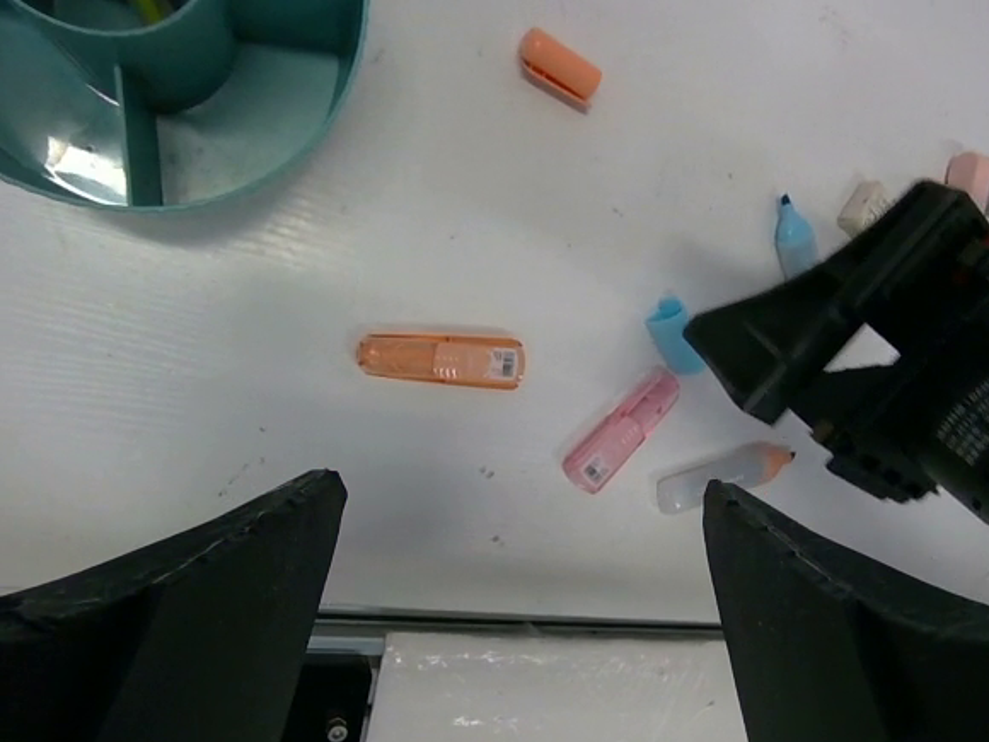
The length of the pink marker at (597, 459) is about 0.085 metres.
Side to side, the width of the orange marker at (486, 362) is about 0.024 metres.
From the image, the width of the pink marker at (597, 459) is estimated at 0.025 metres.
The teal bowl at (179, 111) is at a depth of 0.262 metres.
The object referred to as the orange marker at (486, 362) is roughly 0.085 metres long.
